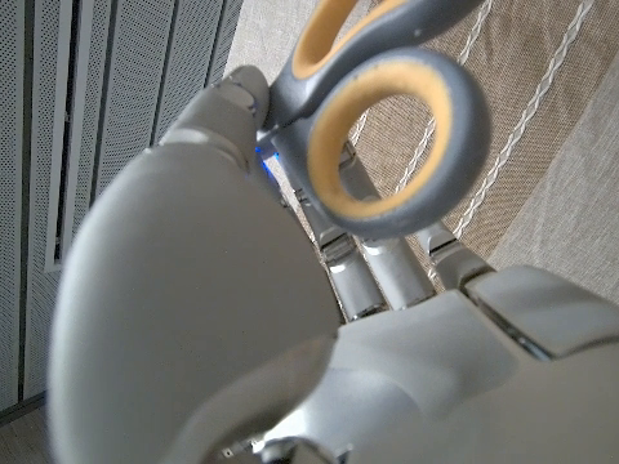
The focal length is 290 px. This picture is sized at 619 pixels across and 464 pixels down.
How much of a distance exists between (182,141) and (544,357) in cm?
9.0

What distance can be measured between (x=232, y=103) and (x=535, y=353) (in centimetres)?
9.6

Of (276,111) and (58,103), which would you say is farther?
(58,103)

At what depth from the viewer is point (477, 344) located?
56 millimetres

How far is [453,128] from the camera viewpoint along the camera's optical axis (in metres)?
0.061

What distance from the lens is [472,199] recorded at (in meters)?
0.404

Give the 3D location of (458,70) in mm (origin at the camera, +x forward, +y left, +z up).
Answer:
(62, -34, 33)

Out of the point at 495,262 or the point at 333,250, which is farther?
the point at 495,262

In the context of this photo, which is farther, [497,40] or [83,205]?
[83,205]

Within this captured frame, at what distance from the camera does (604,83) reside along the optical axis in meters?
0.319

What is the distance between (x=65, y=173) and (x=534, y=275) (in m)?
1.447

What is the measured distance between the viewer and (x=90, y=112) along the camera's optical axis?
110.9 cm

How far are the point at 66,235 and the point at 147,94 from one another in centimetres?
61.5

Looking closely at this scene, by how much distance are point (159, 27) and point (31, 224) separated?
0.810 metres

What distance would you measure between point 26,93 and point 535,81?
1.317m

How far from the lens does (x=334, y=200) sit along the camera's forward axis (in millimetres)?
83

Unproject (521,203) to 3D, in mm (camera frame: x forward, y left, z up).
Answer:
(373, -293, 37)

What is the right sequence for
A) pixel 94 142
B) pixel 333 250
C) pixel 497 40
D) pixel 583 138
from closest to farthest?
pixel 333 250 → pixel 583 138 → pixel 497 40 → pixel 94 142

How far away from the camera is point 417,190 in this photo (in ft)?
0.207

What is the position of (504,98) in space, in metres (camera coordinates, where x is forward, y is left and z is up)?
(0.370, -0.264, 0.165)

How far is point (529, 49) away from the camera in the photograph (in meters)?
0.353

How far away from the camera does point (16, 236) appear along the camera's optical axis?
1.123 metres

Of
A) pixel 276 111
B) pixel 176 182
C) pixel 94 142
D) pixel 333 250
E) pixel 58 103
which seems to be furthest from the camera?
pixel 94 142
